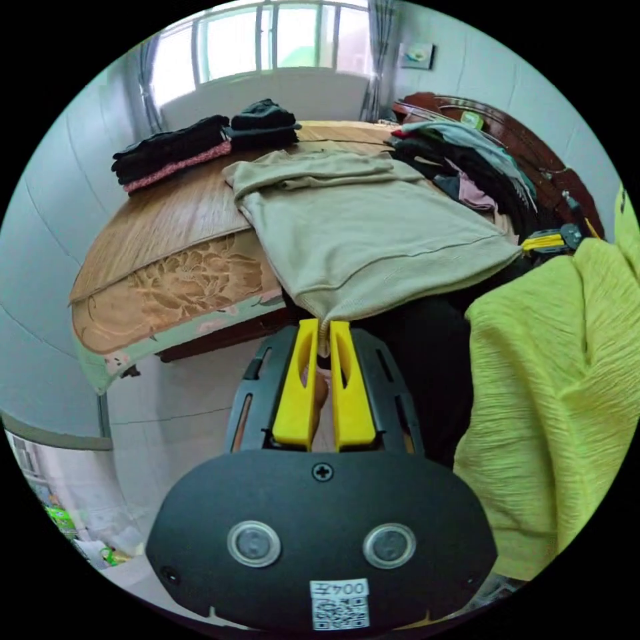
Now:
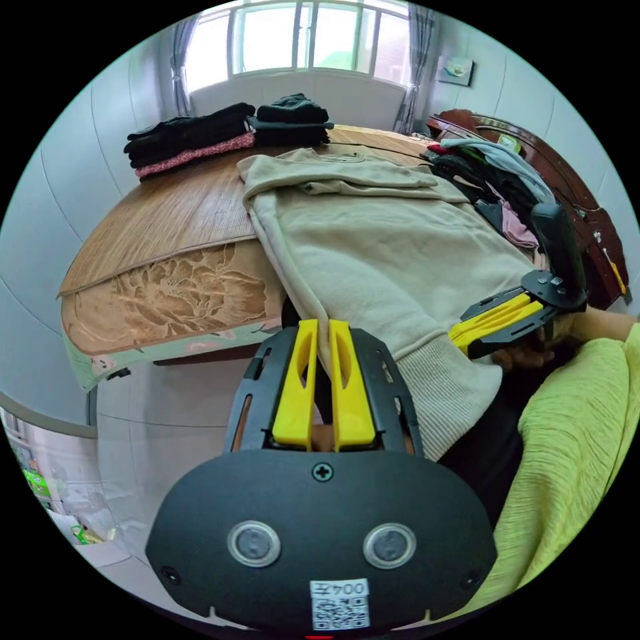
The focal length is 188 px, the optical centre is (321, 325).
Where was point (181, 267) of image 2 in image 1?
[192, 257]
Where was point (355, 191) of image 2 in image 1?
[321, 183]
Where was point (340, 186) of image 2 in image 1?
[309, 181]
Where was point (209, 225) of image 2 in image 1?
[210, 222]
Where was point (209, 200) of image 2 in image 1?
[204, 203]
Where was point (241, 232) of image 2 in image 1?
[238, 224]
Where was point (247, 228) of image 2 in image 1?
[242, 221]
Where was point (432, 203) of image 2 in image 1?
[389, 183]
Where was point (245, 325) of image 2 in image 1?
[246, 298]
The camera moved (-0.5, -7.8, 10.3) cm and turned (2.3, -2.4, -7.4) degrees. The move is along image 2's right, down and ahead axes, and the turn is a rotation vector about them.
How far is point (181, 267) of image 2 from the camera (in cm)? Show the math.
In image 1: (192, 257)
Lens distortion: too large to triangulate
Depth ≈ 28.9 cm
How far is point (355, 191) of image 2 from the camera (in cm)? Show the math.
In image 1: (321, 183)
Lens distortion: too large to triangulate
Depth ≈ 36.6 cm
